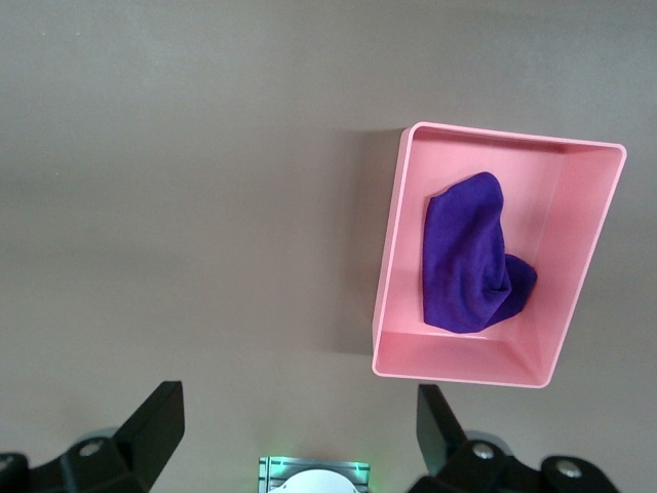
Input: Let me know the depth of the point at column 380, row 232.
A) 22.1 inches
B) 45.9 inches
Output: A)
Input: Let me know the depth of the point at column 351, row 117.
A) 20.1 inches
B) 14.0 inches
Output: A)
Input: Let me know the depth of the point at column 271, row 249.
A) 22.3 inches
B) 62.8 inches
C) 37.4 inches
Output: A)
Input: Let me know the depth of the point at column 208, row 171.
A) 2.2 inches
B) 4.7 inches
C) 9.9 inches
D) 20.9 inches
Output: D)
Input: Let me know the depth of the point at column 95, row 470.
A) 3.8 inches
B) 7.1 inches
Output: A)
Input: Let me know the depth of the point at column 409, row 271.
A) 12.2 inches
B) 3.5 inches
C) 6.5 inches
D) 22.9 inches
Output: D)
